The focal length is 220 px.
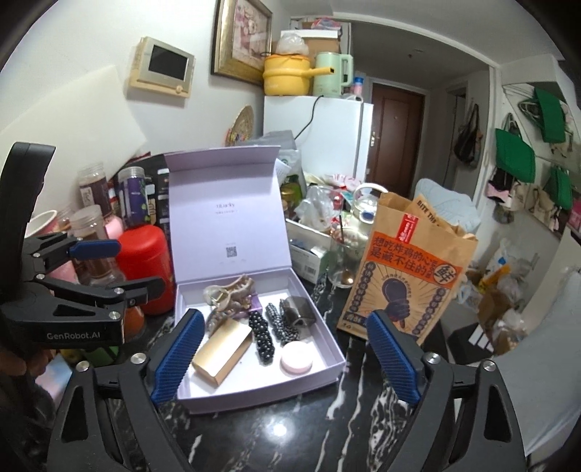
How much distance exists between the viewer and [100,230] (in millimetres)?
247

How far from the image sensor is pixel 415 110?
8.847 ft

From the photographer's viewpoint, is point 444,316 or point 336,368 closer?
point 336,368

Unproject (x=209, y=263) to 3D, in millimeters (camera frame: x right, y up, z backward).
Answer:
(-140, -27, -390)

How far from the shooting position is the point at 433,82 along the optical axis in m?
2.032

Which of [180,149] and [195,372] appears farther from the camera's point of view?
[180,149]

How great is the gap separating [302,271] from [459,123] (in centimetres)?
297.1

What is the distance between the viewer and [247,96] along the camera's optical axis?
35.00 inches

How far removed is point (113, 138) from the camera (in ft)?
1.108

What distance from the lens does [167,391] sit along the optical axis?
68mm

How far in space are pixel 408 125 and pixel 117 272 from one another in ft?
13.252

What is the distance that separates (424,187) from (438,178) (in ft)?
8.190

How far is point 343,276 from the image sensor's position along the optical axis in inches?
18.52

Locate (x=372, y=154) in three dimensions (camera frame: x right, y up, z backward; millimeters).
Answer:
(1472, 1609, -3409)

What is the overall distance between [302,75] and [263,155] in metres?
0.695

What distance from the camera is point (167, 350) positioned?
79mm

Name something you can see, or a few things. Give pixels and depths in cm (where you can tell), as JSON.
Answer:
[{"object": "open lilac gift box", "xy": [326, 367]}, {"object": "brown paper bag", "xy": [406, 269], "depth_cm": 27.1}, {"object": "gold bar", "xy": [223, 350], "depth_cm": 28.5}, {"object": "dark cuff", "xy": [299, 312], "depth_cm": 33.0}, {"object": "red canister", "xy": [145, 258], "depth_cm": 30.9}, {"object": "pink round case", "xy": [297, 358], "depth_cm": 30.1}]

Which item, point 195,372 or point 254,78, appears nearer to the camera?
point 195,372
